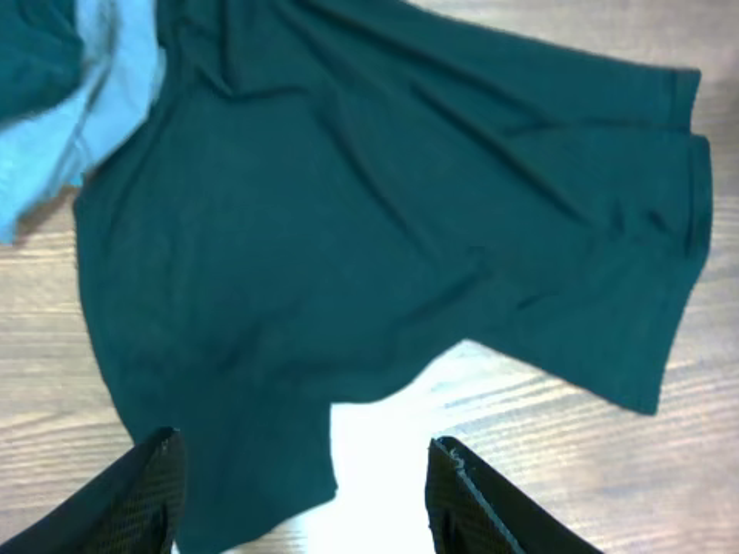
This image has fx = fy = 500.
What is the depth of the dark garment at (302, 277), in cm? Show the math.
Actual size ≈ 58.7 cm
Endpoints: (80, 277), (696, 277)
Size in pixels = 696 - 80 = 616 px
Distance from the camera = focal length · actual size / size in pixels = 500 · 58.7 / 616 = 47.6 cm
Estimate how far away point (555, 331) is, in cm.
47.5
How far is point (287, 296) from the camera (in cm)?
46.1
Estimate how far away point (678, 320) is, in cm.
48.3
